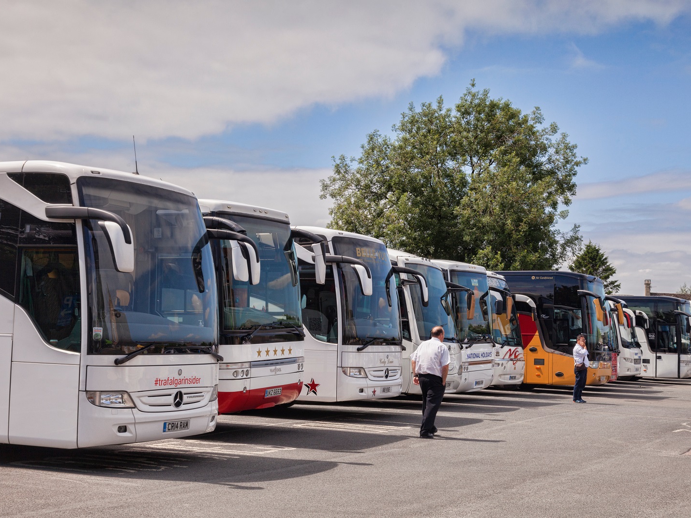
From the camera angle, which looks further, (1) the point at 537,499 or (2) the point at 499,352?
(2) the point at 499,352

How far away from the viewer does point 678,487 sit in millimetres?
8709

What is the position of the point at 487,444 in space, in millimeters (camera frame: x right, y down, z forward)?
(2094, 2731, 12043)

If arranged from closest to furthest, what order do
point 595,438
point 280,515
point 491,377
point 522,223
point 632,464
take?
1. point 280,515
2. point 632,464
3. point 595,438
4. point 491,377
5. point 522,223

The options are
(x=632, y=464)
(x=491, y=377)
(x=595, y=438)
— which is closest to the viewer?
(x=632, y=464)

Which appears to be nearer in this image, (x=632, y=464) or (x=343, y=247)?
(x=632, y=464)

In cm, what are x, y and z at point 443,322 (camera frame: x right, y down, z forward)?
(211, 137, 1772)

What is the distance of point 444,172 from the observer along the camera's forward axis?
138 ft

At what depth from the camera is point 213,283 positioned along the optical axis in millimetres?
9992

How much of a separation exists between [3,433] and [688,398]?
20004 millimetres

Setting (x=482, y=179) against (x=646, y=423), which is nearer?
(x=646, y=423)

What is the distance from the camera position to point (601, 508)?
24.8 ft

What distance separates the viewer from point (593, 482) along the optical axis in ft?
29.2

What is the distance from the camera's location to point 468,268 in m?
20.5

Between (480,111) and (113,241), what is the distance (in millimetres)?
37787

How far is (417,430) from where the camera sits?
544 inches

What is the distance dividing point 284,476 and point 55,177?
4.10 metres

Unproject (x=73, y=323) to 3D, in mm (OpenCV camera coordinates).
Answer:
(-2860, 681, 8629)

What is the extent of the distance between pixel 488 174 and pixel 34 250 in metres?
32.6

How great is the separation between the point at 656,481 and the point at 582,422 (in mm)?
6520

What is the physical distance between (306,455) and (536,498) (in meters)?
3.57

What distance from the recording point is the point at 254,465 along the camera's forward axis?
9761 millimetres

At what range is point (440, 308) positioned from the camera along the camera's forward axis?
17.8m
